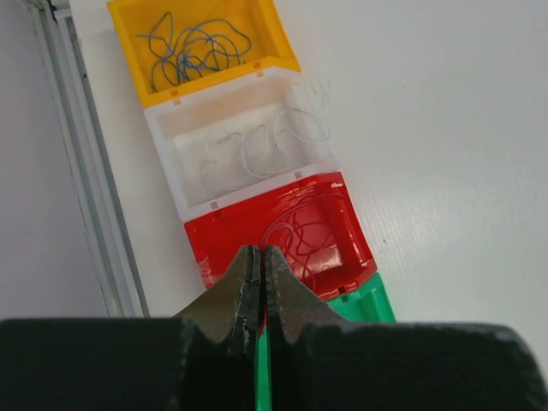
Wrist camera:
the spot at pixel (0,74) depth	0.394 metres
camera range gap the spot at pixel (503,64) over the spot at pixel (315,223)	0.063 metres
distance from camera to the spot at pixel (362,264)	0.403 metres
the spot at pixel (378,232) depth value	0.455 metres
distance from the spot at pixel (504,248) to the spot at pixel (503,64)	0.237 metres
